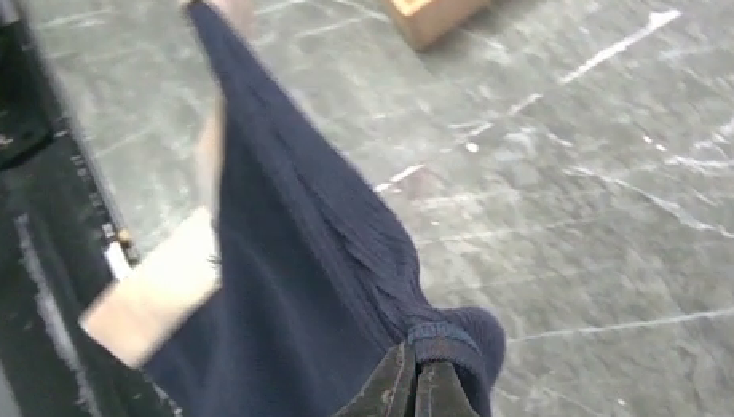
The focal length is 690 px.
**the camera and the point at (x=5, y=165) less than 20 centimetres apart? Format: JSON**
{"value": false}

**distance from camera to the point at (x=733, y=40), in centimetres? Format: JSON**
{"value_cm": 46.7}

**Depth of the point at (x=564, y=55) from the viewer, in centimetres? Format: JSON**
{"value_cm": 49.6}

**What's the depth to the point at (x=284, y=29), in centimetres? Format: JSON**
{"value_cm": 55.8}

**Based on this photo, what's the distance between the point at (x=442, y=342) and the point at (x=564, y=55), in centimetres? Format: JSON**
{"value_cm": 40.5}

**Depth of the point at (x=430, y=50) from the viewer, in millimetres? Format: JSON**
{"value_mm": 524}

